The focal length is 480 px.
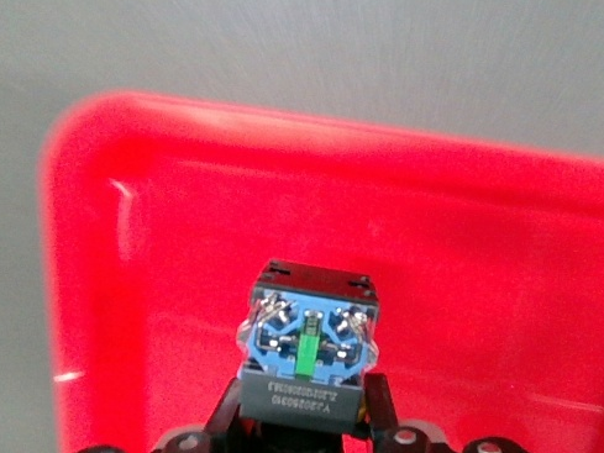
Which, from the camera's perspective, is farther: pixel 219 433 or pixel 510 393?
pixel 510 393

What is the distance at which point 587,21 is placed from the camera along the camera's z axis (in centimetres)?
15.9

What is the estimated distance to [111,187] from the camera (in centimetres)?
19.6

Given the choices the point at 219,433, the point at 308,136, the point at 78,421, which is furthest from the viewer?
the point at 78,421

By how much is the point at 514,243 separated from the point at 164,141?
141 mm

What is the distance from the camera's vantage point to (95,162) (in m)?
0.186

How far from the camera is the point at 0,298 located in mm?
230

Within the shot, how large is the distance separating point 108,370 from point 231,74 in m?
0.136

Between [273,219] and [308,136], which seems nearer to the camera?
[308,136]

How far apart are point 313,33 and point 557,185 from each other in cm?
10.2

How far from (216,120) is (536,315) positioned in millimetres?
147

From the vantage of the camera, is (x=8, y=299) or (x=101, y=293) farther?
(x=8, y=299)

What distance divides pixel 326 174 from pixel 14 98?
130 millimetres

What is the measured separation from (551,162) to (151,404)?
204mm

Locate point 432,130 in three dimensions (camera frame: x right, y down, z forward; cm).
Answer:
(4.9, -3.6, 17.8)

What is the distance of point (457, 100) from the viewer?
17.3 cm

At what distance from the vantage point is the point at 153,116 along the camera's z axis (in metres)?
0.177

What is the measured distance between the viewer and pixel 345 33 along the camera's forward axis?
174mm

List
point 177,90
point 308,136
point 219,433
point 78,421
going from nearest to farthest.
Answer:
1. point 219,433
2. point 308,136
3. point 177,90
4. point 78,421

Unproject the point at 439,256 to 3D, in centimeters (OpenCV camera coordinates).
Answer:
(5.6, 1.2, 19.0)

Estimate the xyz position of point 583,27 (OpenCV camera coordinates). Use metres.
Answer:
(0.098, -0.069, 0.160)

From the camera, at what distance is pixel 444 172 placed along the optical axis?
16.4 cm

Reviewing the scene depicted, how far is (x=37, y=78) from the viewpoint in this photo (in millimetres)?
199
